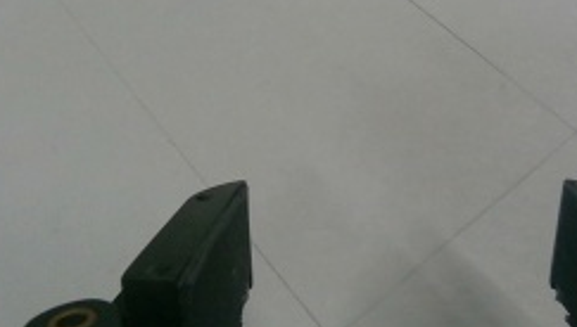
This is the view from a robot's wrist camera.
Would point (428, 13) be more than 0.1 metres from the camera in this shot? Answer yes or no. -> yes
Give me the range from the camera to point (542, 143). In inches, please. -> 5.7 inches
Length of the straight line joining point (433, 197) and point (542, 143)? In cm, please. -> 3.7 centimetres
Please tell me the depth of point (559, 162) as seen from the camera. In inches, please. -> 5.5 inches
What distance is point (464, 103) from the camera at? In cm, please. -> 15.5 centimetres
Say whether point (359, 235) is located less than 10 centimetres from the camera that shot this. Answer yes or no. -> no
